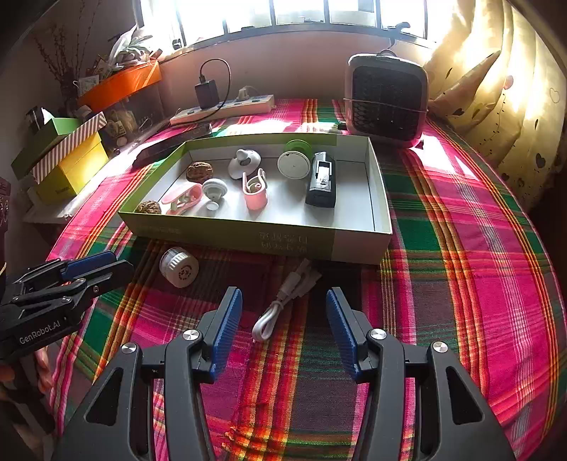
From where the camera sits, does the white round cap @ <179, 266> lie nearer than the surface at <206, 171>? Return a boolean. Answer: True
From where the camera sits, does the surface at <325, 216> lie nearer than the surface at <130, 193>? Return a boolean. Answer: True
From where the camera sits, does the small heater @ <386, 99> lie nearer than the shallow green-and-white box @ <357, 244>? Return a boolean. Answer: False
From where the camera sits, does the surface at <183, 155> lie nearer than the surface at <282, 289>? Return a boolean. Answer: False
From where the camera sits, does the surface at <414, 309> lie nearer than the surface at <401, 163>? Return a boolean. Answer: True
